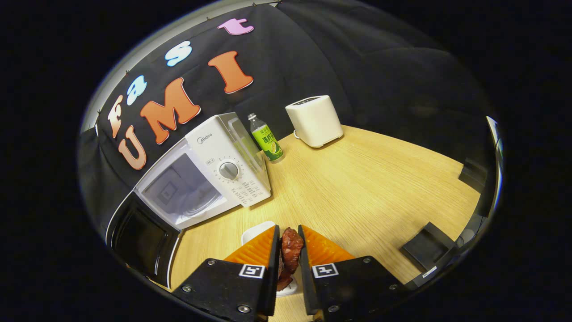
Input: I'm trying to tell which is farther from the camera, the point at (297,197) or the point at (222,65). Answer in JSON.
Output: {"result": "point at (222,65)"}
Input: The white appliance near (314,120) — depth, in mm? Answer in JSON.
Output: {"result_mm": 391}
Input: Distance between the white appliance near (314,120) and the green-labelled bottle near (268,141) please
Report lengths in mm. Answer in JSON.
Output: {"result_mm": 177}
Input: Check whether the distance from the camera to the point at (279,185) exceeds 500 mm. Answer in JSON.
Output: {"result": false}
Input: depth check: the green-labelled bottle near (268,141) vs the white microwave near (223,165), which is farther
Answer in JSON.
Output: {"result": "green-labelled bottle"}
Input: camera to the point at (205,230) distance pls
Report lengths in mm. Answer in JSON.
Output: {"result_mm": 347}
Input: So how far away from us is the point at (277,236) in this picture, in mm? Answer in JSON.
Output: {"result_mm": 117}
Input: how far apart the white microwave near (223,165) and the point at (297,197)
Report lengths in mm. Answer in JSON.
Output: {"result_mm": 180}
